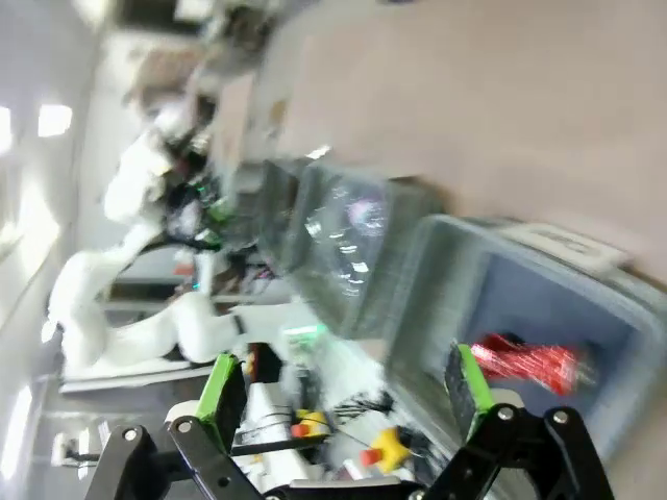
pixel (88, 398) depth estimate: 309.4 cm.
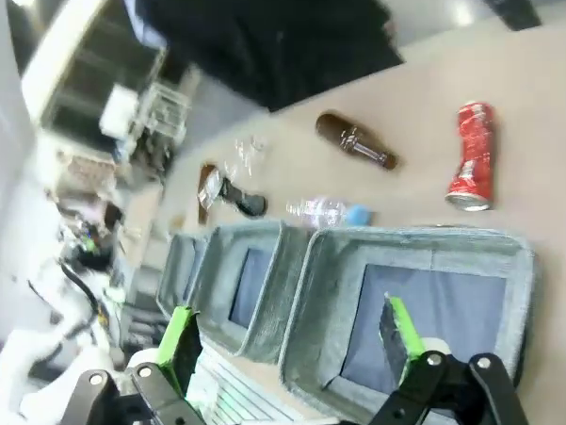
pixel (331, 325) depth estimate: 46.5 cm.
